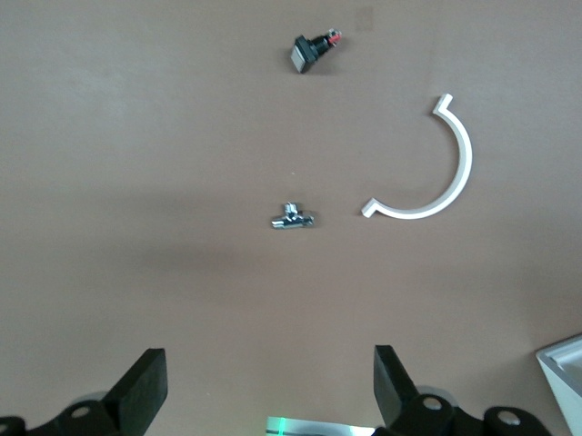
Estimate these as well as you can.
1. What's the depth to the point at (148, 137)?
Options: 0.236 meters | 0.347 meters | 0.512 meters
0.512 meters
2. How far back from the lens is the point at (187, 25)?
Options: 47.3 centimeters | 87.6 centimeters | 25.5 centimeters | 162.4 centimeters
47.3 centimeters
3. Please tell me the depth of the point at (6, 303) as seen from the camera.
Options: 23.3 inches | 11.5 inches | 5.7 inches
23.3 inches
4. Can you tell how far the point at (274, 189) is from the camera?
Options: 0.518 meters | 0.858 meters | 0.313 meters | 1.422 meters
0.518 meters
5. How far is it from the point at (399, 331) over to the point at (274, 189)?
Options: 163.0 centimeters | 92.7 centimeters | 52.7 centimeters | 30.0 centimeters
30.0 centimeters
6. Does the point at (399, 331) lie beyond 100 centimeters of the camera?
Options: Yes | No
No
